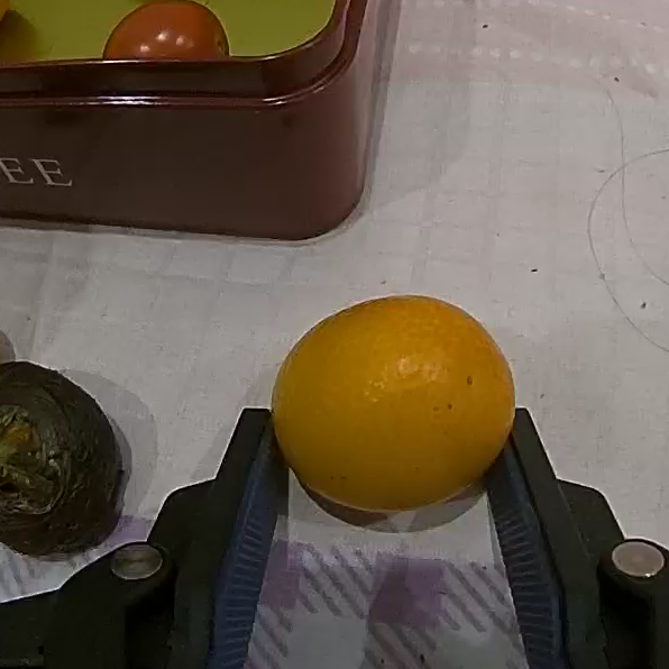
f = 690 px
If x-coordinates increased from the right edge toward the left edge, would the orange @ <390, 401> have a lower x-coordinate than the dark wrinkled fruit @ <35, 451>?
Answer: Yes.
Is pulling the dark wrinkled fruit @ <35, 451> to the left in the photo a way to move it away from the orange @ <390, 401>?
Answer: Yes.
